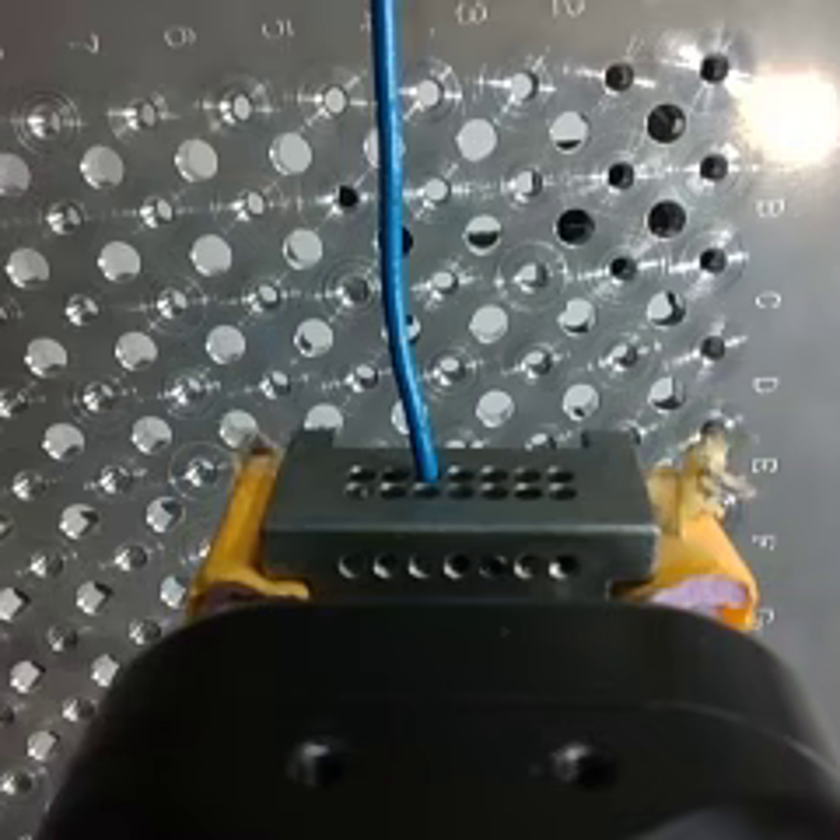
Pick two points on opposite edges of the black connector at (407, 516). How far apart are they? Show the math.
Real size ≈ 4.5 cm
Opposite edges: (264, 516), (652, 516)
Size in the image = 652 - 264 = 388 px
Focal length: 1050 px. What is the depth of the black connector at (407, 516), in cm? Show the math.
Distance from the camera = focal length · real size / size in the image = 1050 · 4.5 / 388 = 12.2 cm
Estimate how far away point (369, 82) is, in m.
0.22
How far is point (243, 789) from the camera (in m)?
0.07
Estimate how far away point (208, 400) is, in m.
0.24
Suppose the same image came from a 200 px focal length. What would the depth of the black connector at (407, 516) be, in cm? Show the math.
Distance from the camera = focal length · real size / size in the image = 200 · 4.5 / 388 = 2.3 cm
